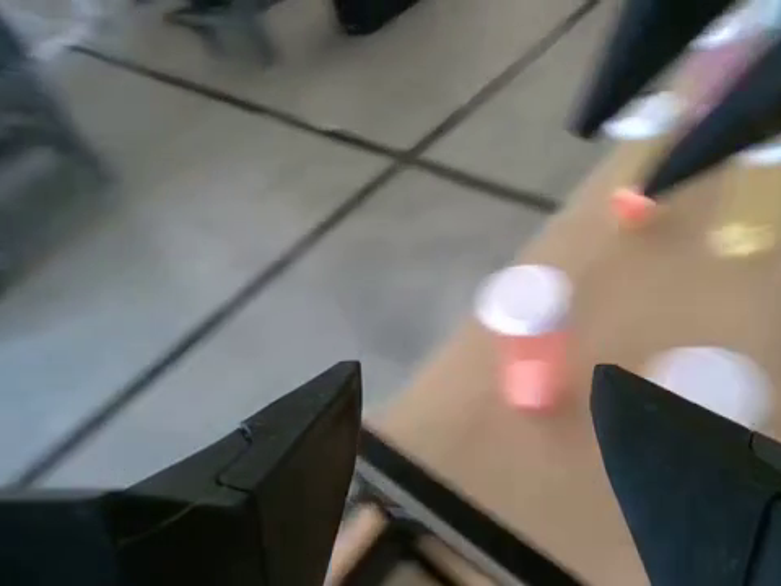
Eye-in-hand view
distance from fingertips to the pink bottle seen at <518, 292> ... 8.5cm
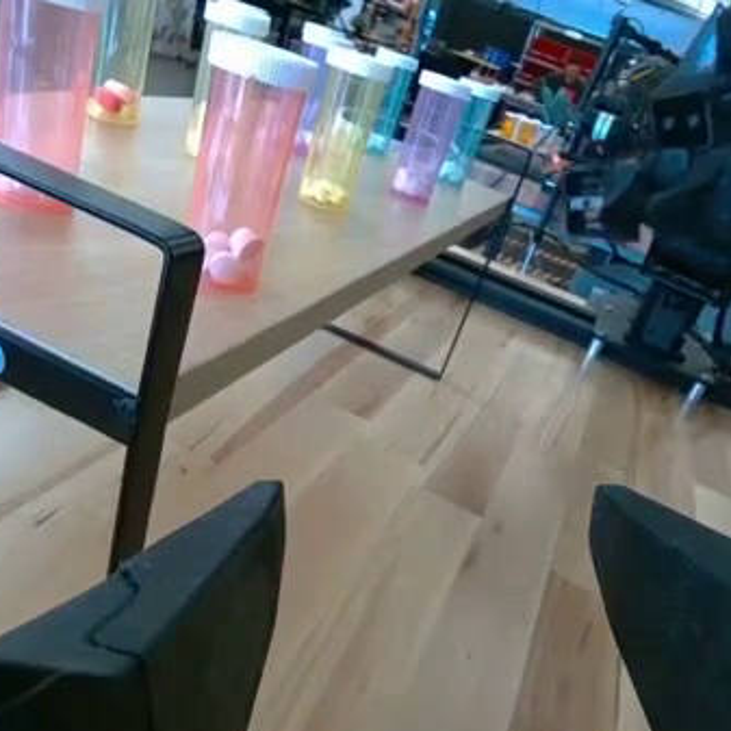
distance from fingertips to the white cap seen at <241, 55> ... 12.0cm
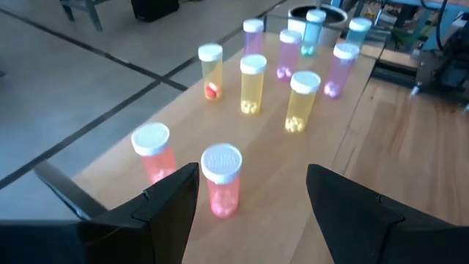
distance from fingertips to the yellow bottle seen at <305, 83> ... 13.7cm
